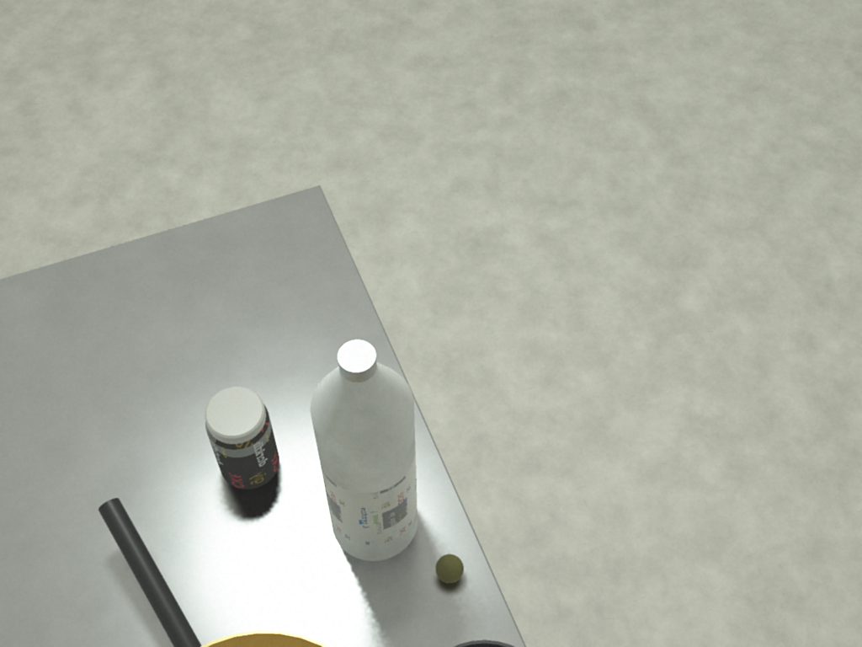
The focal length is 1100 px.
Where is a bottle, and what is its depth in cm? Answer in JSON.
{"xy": [367, 453], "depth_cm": 91.2}
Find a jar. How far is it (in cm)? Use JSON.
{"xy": [242, 437], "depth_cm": 105.6}
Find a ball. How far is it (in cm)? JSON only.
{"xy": [449, 568], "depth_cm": 106.9}
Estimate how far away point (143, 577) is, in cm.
103.1
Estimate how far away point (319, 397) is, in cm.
91.9
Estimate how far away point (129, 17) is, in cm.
257.4
